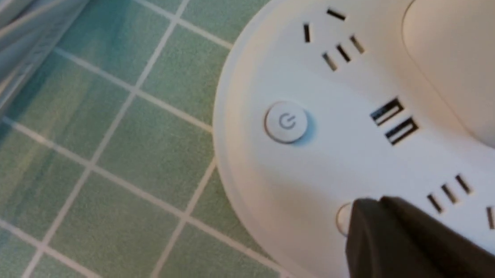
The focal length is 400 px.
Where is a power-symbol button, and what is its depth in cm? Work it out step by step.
Position in the image: (286, 121)
Edges: (266, 115), (307, 129)
Span in pixels = √((307 − 266)² + (129 − 115)²) = 43 px
Actual span ≈ 1.5 cm
Distance = focal length × actual span / span in pixels = 400 × 1.5 / 43 = 14.0 cm
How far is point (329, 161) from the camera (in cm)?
14.1
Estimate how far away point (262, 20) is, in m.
0.156
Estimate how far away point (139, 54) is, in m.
0.183
